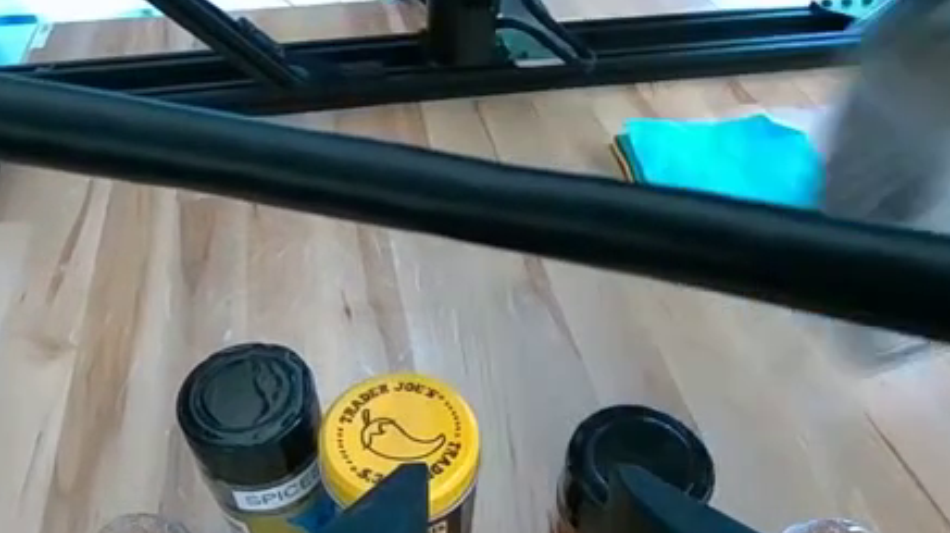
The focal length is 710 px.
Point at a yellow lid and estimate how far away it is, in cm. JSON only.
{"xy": [396, 423], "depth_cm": 21.4}
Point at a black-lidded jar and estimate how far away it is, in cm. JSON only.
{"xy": [248, 394], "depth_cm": 22.3}
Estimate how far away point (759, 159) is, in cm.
47.2
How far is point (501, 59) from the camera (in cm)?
54.6
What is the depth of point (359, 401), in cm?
21.9
